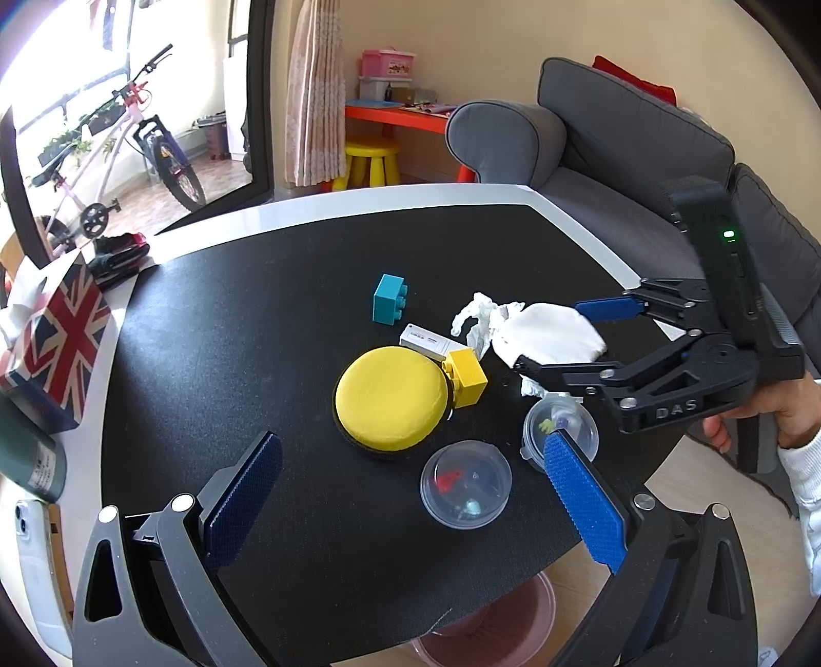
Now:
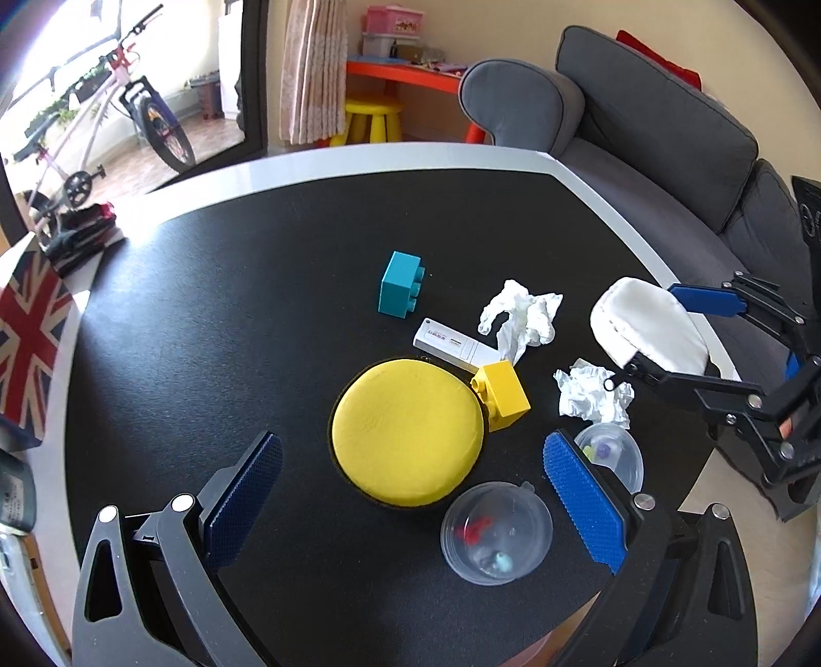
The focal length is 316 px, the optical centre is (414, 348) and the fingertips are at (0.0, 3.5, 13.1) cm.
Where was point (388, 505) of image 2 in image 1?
[374, 450]
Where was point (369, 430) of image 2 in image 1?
[361, 394]
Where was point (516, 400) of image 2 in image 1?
[476, 376]
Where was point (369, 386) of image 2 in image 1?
[362, 364]
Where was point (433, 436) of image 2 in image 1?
[408, 396]
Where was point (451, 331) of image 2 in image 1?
[429, 333]
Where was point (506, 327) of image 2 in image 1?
[474, 330]
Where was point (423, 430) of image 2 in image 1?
[401, 392]
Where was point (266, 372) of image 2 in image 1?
[284, 364]
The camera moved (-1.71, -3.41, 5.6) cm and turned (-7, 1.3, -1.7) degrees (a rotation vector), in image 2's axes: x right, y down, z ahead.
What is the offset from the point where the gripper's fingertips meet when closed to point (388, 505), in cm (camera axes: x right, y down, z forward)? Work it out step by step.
Match in image 1: (374, 450)
Lens distortion: too large to triangulate
Depth ≈ 13.1 cm
Right of the camera ≈ -1.2 cm
Down from the camera ≈ 7.2 cm
Offset = (right, down, depth) - fingertips = (-1.2, 7.2, 13.1) - (0.0, 3.5, 13.1) = (-1.2, 3.7, 0.0) cm
Between the fingers? no
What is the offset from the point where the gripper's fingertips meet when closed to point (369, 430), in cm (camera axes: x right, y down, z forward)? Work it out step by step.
Match in image 1: (361, 394)
Lens distortion: small
With the camera's turn undone = (361, 394) rotated by (7, -1.3, 1.7) degrees = (353, 354)
Disparity in y = 354 - 430 = -76 px
Pixels from centre = 354 - 348 = 6 px
Depth = (focal length · move down - pixels from centre · move ahead) / disparity = (316 · (-3.41) - 6 · 5.6) / (-76) = (-1077.56 - 33.6) / (-76) = -1111.16 / (-76) = 14.6 cm
Right of the camera = (x - centre x) · depth / focal length = (369 - 414) · 14.6 / 316 = -2.1 cm
Down from the camera = (y - centre y) · depth / focal length = (430 - 348) · 14.6 / 316 = 3.8 cm
Offset = (right, down, depth) - fingertips = (-2.1, 3.8, 14.6) - (0.0, 3.5, 13.1) = (-2.1, 0.3, 1.5) cm
Between the fingers? maybe
